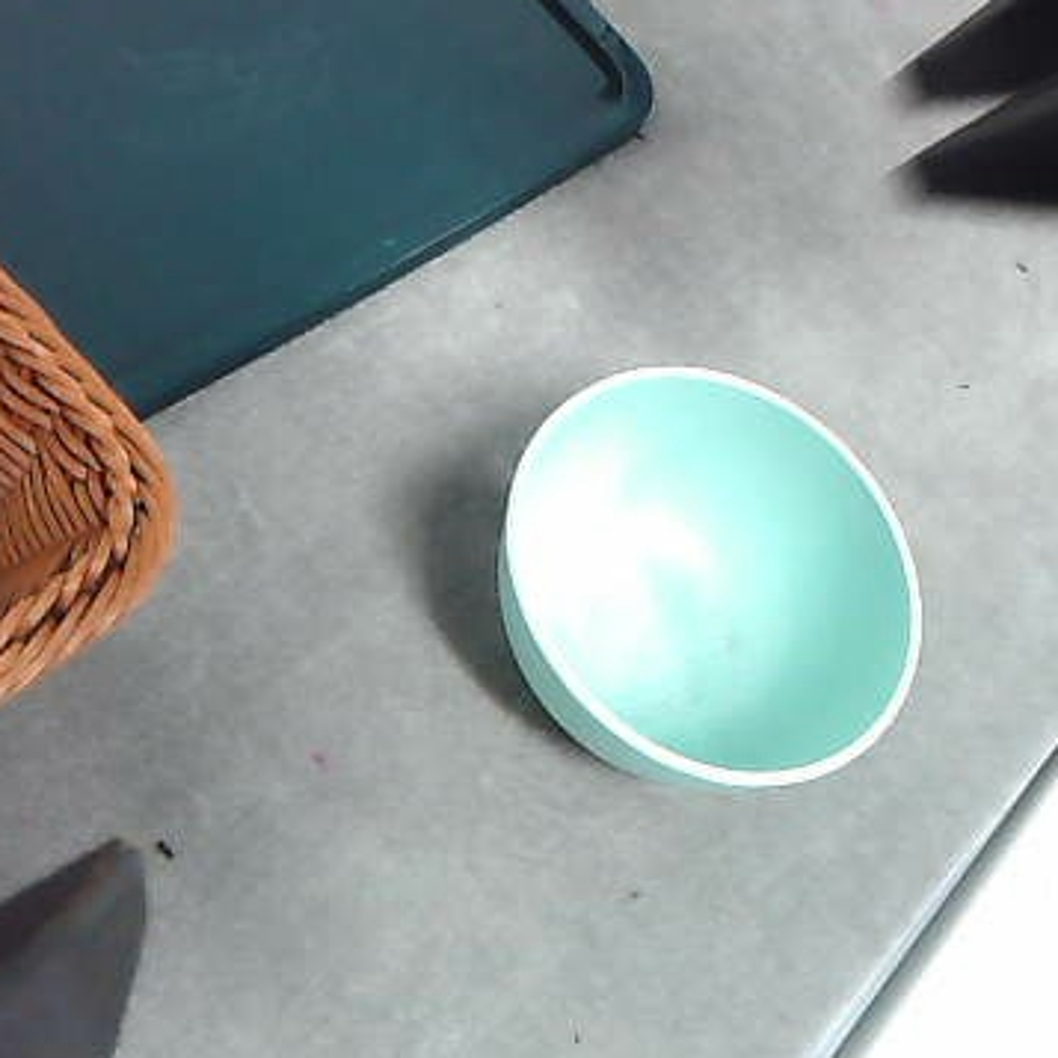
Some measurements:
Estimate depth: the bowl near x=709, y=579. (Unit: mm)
422 millimetres

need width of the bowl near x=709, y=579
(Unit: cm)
12 centimetres

